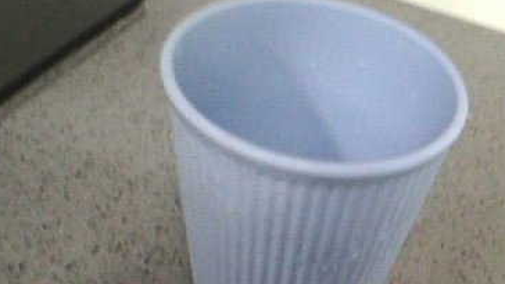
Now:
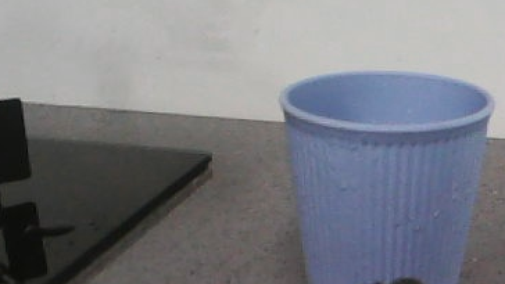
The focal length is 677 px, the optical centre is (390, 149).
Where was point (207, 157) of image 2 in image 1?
out of view
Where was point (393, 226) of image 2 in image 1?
[291, 266]
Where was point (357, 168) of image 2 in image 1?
[249, 197]
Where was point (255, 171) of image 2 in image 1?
hidden
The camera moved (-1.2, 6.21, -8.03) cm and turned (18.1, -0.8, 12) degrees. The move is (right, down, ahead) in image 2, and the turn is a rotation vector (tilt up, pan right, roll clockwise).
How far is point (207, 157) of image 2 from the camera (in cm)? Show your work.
Match in image 1: out of view, so can't triangulate
Depth ≈ 47.7 cm
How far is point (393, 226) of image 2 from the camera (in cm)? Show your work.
Match in image 1: (291, 266)
Lens distortion: small
With the camera's turn undone = (291, 266) rotated by (-18.1, 0.8, -12) degrees = (343, 526)
Shift in y = 526 - 226 = 300 px
Pixels from centre = 526 - 149 = 377 px
Depth = (focal length × move down - pixels from centre × move ahead) / shift = (677 × 6.21 - 377 × (-8.03)) / 300 = (4204.17 - (-3027.31)) / 300 = 7231.48 / 300 = 24.1 cm
